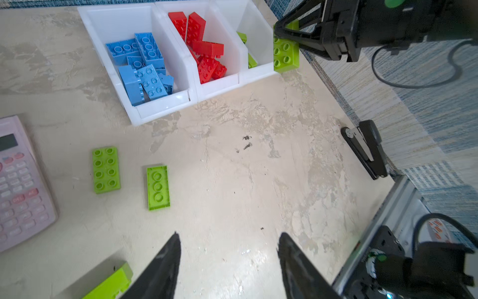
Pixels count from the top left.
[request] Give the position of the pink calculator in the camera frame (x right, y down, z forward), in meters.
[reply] [-0.244, 0.081, 0.213]
